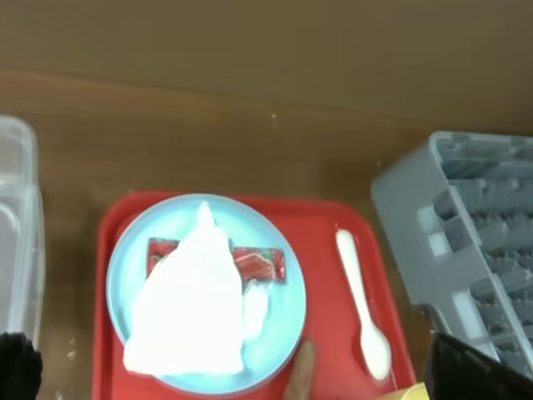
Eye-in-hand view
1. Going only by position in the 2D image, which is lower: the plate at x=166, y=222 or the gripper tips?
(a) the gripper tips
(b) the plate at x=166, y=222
(a) the gripper tips
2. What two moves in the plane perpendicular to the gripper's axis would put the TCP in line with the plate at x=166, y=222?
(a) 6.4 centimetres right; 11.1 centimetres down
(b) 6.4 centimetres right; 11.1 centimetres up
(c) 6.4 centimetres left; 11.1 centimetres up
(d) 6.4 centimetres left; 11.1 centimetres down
(d) 6.4 centimetres left; 11.1 centimetres down
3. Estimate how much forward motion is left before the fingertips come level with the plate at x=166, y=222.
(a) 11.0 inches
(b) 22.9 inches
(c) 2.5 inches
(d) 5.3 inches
(a) 11.0 inches
